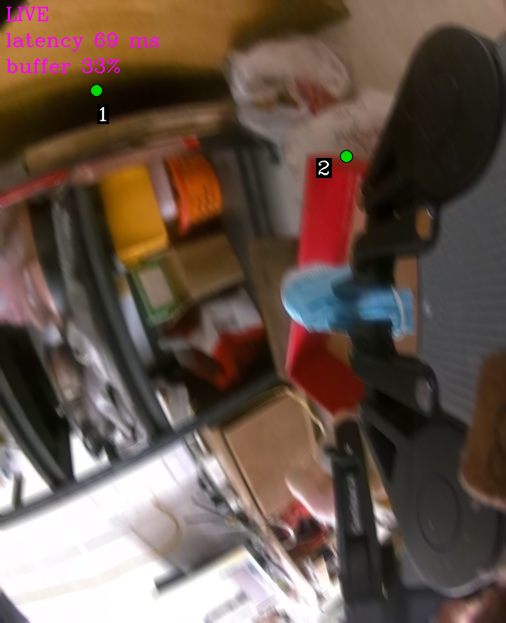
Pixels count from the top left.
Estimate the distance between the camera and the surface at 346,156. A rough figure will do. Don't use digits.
two hundred sixty-four millimetres

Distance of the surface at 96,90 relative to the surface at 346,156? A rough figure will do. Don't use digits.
six hundred two millimetres

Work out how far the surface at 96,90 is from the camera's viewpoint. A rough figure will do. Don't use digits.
four hundred twenty-four millimetres

